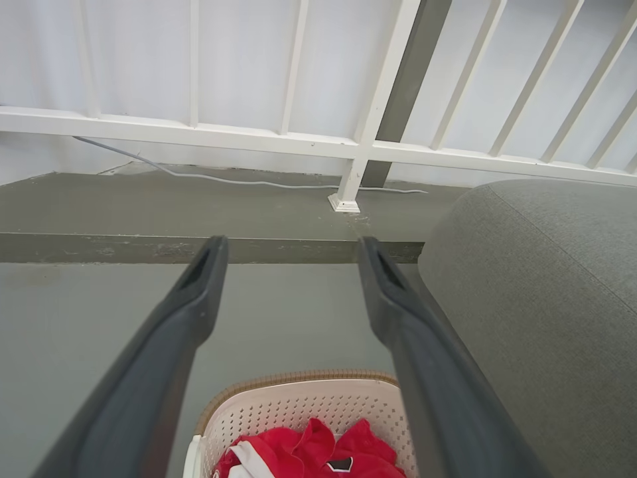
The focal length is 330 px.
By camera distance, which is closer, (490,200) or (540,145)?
(490,200)

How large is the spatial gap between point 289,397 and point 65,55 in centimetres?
79.2

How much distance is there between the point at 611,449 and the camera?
35.7cm

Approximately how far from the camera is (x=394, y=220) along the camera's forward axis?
87.3cm

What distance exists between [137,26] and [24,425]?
0.794 metres

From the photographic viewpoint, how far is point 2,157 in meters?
0.601

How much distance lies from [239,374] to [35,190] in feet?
1.980

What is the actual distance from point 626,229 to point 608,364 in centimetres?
20.2

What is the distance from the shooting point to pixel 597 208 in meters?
0.506

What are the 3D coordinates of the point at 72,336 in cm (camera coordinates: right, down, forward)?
(-40.0, 16.0, 48.8)

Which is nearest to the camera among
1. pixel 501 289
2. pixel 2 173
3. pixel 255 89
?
pixel 501 289

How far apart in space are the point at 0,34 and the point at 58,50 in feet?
0.344

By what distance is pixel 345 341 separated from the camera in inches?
24.47

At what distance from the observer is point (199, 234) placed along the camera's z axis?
652mm

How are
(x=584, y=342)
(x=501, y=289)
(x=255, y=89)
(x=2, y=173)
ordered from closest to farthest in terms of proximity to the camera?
1. (x=584, y=342)
2. (x=501, y=289)
3. (x=2, y=173)
4. (x=255, y=89)

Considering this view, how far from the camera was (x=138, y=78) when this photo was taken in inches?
29.26

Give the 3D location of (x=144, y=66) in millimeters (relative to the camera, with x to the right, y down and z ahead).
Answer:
(-422, -422, 731)

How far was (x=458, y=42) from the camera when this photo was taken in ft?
2.857

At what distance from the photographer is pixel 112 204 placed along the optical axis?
2.181 feet

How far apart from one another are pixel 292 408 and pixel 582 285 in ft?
1.239

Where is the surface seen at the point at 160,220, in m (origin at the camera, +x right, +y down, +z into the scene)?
(-0.338, -0.040, 0.663)

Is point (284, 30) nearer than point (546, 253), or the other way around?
point (546, 253)
